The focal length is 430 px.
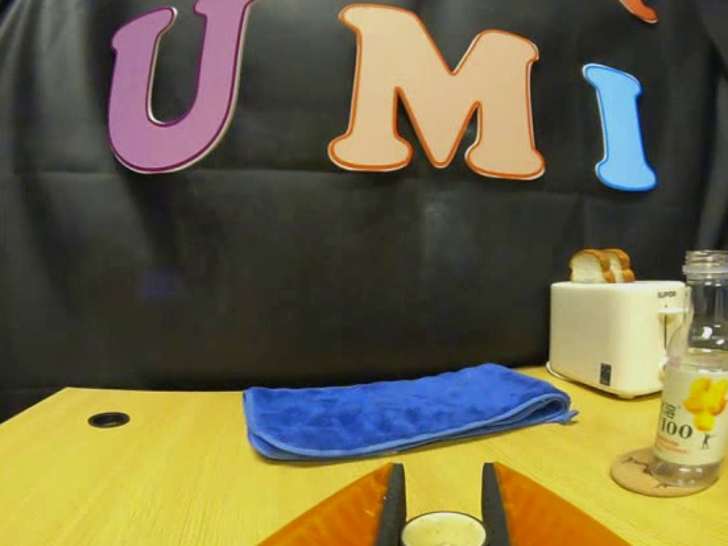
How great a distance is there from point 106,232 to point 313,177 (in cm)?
31.3

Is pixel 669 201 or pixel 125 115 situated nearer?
pixel 125 115

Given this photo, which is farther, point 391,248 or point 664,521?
point 391,248

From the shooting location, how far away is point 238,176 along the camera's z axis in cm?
54.4

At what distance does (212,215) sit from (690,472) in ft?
1.984

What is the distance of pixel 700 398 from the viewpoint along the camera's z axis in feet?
0.656

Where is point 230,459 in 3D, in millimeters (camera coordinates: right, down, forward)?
(-132, 192, 345)

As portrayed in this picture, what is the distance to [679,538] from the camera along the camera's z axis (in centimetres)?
14.7

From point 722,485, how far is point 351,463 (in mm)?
309

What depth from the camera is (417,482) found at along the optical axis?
0.294 m

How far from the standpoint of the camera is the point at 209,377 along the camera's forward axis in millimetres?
563

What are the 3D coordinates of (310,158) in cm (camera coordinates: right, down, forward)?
(-7.6, -17.4, 55.1)

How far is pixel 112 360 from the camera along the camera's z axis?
20.93 inches

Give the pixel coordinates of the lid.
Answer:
(443, 540)

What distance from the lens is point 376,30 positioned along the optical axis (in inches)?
21.48

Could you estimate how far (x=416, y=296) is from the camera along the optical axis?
0.589m

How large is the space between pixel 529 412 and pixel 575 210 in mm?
396

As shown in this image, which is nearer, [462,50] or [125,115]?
[125,115]
